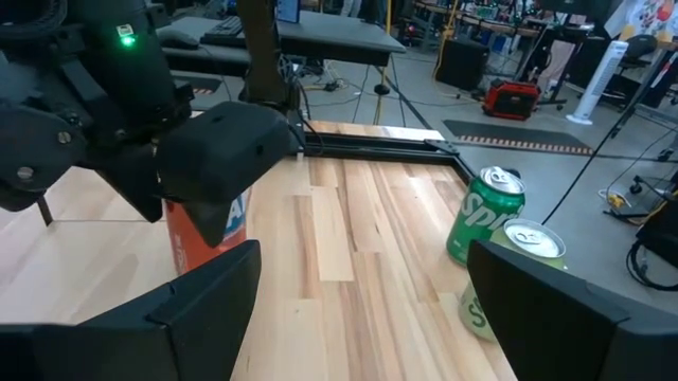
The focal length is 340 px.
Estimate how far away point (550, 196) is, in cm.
237.1
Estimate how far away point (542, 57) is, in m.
3.96
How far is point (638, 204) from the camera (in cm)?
239.8
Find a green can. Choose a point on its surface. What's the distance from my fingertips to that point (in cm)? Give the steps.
Where the fingertips would meet: pixel (370, 250), depth ≈ 10.9 cm
Green can: pixel (482, 216), depth ≈ 40.3 cm
Forward = object depth - fingertip depth = 40.3 - 10.9 = 29.4 cm
Right of the fingertips ≈ 16.1 cm
Down from the fingertips ≈ 1.0 cm
Straight-line distance = √(forward² + right² + down²) = √(29.4² + 16.1² + 1.0²) = 33.5 cm
